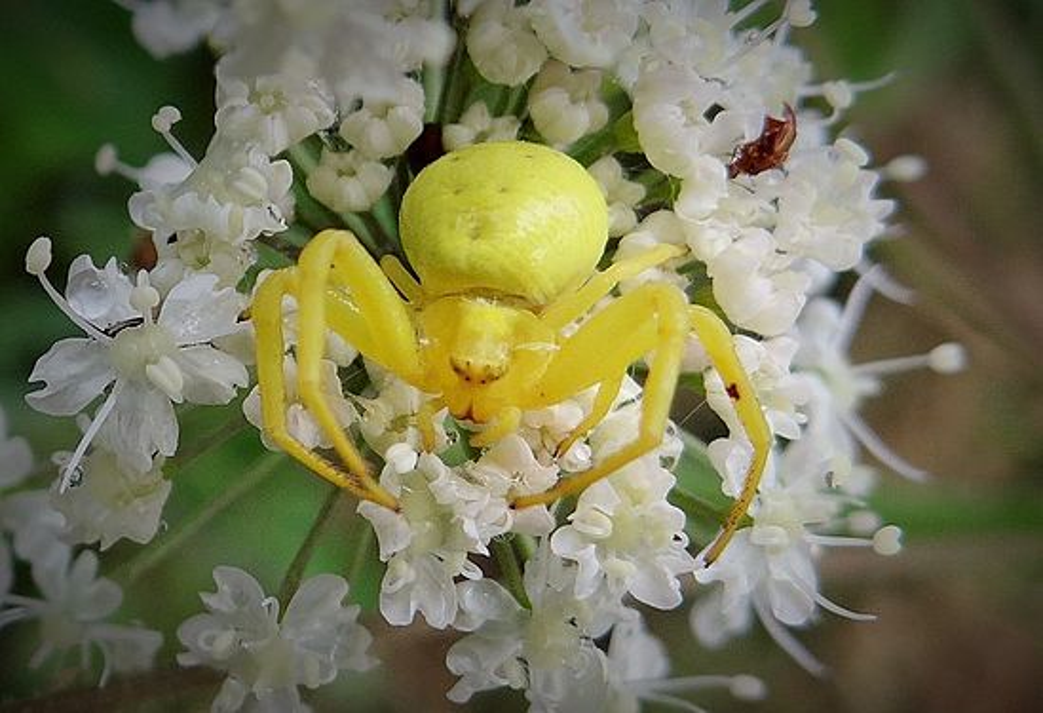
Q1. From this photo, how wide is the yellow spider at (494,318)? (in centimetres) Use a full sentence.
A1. In reality, the yellow spider at (494,318) is 1.5 centimetres wide.

